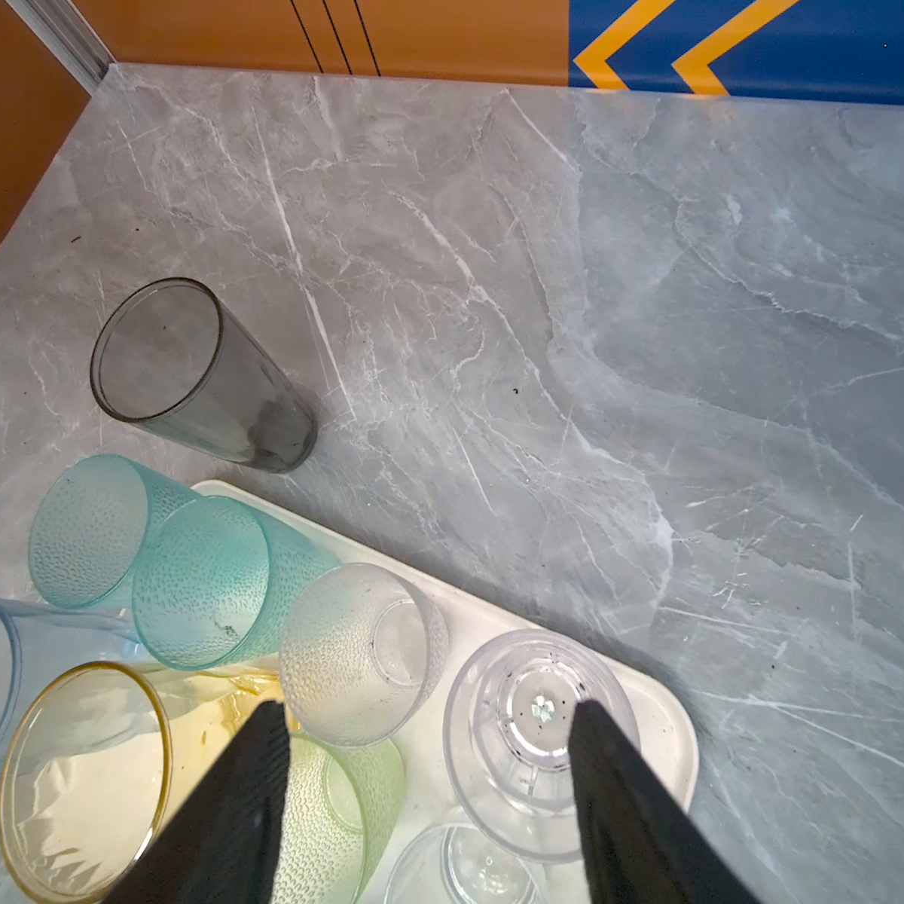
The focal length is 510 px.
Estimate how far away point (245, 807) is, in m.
0.07
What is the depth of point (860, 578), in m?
0.29
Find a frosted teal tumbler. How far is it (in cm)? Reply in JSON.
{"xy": [224, 566], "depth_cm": 25.1}
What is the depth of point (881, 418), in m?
0.31
